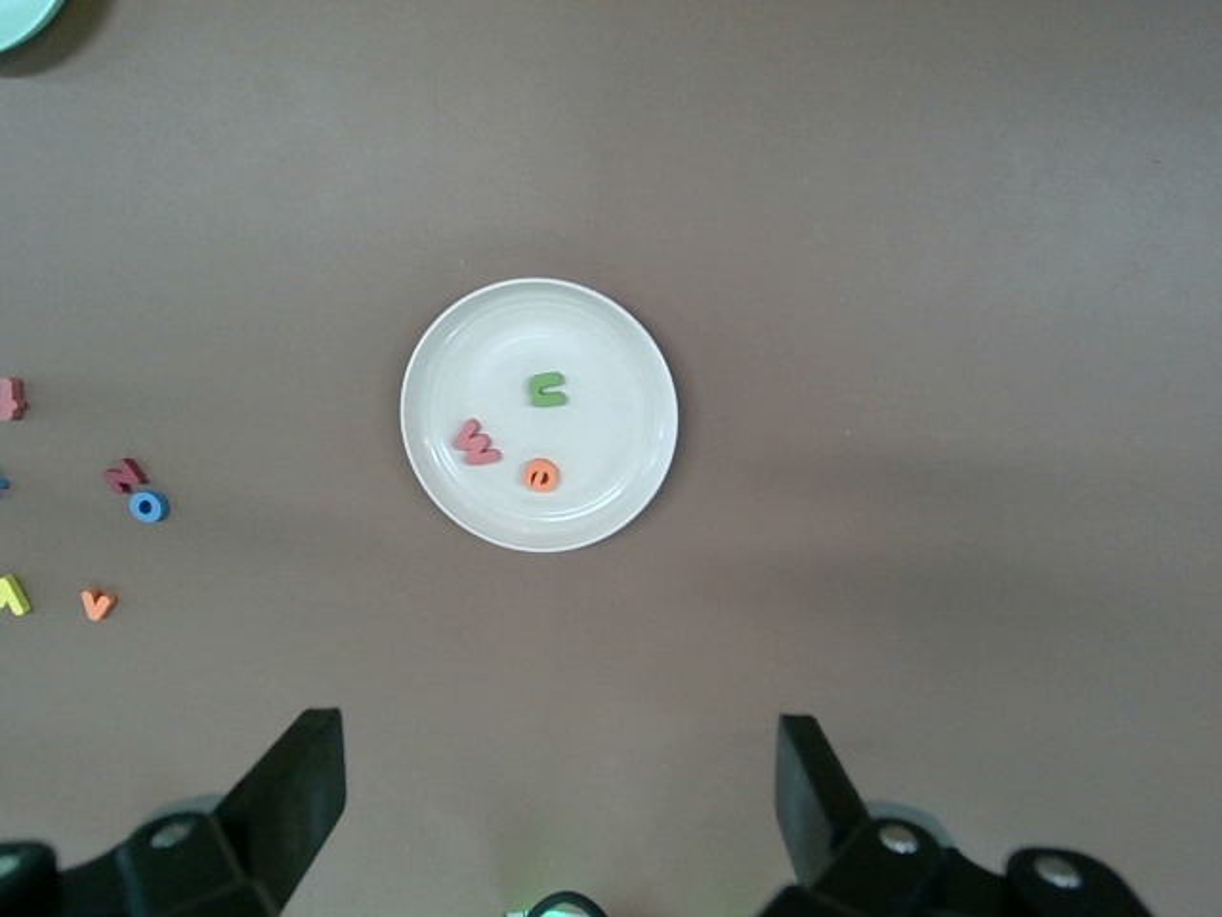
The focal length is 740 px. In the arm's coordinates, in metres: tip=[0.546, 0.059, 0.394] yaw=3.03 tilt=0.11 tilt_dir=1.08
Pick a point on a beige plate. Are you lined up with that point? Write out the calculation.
Beige plate: pixel (611, 402)
Spot straight below the gripper: (618, 425)
Error right in the picture ≈ -0.004 m
Error up in the picture ≈ 0.017 m
Picture right, in the arm's axes = (cos(yaw), sin(yaw)) = (cos(3.03), sin(3.03)) = (-0.994, 0.111)
Picture up, in the arm's axes = (-sin(yaw), cos(yaw)) = (-0.111, -0.994)
Move = error right * picture right + error up * picture up = -0.004 * (-0.994, 0.111) + 0.017 * (-0.111, -0.994) = (0.002, -0.017) m
Target = tip + move = (0.546, 0.059) + (0.002, -0.017) = (0.548, 0.042) m
Distance to move = sqrt(0.002^2 + (-0.017)^2) = 0.017 m
Lined up (within 0.02 m)? 0.017 < 0.02, so yes
